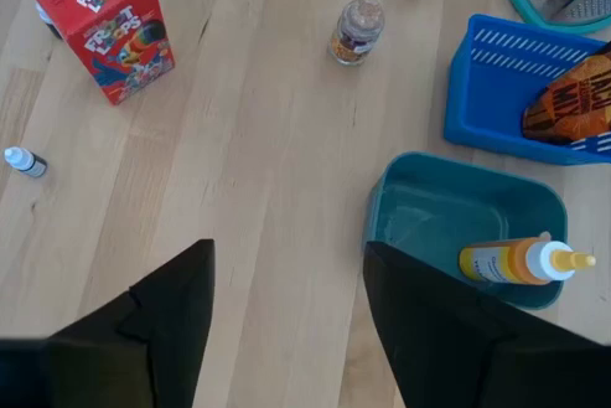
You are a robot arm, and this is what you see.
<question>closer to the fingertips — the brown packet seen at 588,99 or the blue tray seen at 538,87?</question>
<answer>the brown packet</answer>
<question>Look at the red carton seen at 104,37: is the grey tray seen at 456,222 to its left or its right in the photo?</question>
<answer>right</answer>
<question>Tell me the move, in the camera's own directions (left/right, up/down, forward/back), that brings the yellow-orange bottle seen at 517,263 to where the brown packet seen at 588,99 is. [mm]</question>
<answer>right 88 millimetres, then up 131 millimetres, then forward 42 millimetres</answer>
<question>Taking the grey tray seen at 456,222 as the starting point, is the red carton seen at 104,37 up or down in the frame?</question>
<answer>up</answer>
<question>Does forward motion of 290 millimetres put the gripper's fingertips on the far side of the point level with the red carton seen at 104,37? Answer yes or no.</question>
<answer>yes</answer>
